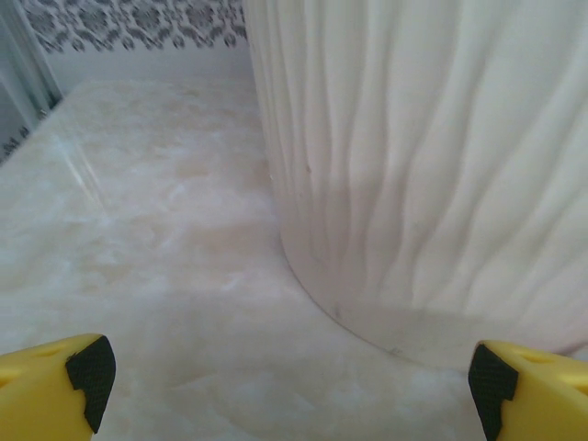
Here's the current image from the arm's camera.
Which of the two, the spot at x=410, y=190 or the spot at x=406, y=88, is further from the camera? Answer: spot at x=410, y=190
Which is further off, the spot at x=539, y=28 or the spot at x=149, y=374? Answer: spot at x=149, y=374
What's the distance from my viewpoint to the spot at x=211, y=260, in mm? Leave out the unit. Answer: 241
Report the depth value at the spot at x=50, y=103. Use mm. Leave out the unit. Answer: 435
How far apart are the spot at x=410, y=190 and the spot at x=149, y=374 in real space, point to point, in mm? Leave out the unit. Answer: 164
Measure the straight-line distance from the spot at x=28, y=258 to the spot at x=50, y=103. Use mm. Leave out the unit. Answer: 275
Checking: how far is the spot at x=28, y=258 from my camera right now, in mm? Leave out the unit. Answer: 248
